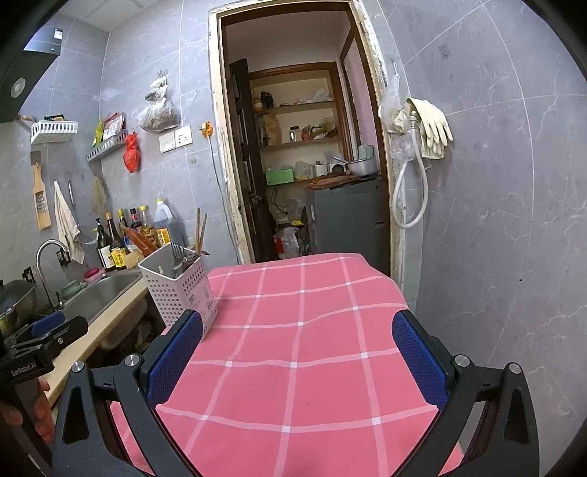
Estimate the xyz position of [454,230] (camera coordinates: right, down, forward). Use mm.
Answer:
(580, -59, 671)

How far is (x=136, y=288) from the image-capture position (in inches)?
23.61

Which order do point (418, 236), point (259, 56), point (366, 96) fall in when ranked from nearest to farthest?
point (418, 236) → point (366, 96) → point (259, 56)

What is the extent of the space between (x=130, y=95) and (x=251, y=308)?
121.3 centimetres

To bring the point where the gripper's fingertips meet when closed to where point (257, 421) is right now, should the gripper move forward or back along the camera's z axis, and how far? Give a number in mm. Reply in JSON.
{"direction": "forward", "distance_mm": 73}

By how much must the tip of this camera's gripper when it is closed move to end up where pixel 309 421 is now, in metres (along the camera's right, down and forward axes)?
(0.015, 0.160, 0.069)

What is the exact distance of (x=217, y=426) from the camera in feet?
0.628

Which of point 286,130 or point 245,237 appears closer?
point 245,237

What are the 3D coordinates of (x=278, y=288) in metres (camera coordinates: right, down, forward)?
(-0.036, 0.094, 0.513)

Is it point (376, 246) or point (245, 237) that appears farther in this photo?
point (376, 246)

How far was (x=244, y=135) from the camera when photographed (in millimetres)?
1554

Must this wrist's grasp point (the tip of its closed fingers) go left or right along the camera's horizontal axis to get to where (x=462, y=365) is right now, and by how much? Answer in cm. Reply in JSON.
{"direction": "right", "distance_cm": 6.2}

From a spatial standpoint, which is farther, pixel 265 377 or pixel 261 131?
pixel 261 131

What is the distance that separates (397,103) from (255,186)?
122.5 centimetres

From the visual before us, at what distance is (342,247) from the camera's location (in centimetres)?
136.9

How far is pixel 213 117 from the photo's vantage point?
79.9 centimetres

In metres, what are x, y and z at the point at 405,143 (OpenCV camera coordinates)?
(0.407, -0.380, 0.696)

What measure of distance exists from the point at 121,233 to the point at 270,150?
5.453ft

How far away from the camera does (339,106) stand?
1794 mm

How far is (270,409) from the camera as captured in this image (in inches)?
8.67

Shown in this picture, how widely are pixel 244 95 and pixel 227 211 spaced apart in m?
1.177

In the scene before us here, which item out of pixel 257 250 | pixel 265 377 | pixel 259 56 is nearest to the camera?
pixel 265 377

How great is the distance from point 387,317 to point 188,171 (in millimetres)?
931

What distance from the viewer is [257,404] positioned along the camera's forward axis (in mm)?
228

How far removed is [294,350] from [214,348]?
14.0cm

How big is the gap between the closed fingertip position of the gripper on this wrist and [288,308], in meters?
0.328

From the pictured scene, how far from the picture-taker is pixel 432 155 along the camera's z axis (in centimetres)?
64.3
